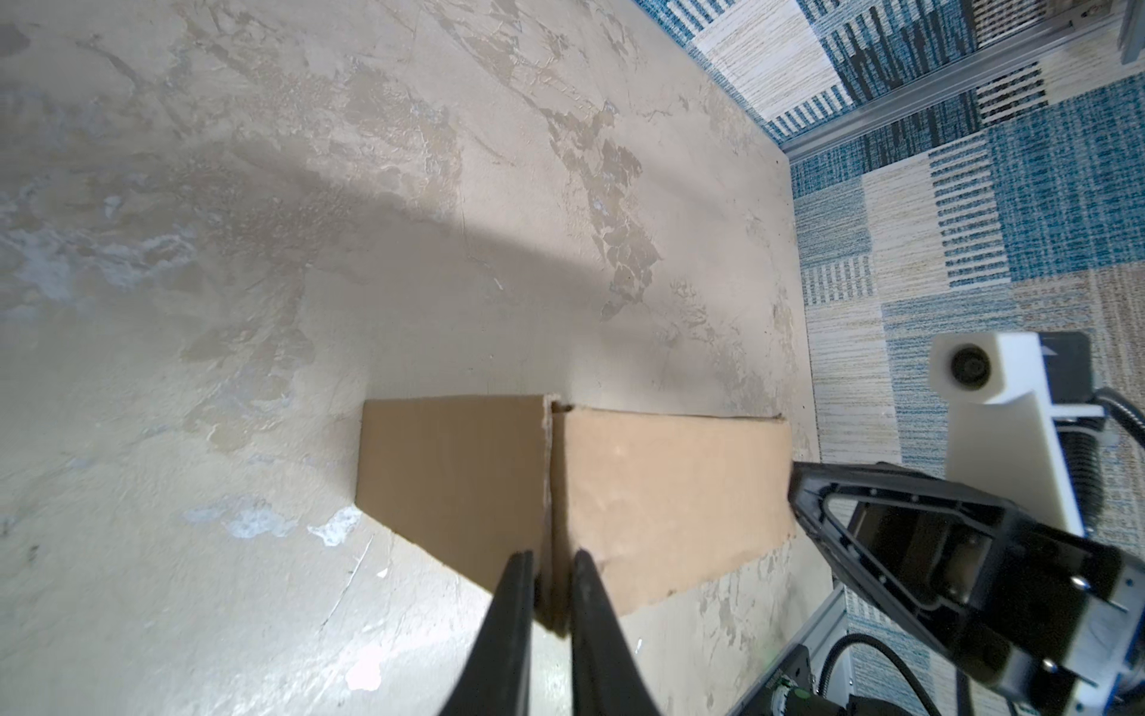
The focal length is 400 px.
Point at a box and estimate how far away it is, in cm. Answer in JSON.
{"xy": [491, 475], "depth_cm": 11.0}
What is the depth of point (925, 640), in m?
0.168
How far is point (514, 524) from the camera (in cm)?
9.8
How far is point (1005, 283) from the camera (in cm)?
56.5
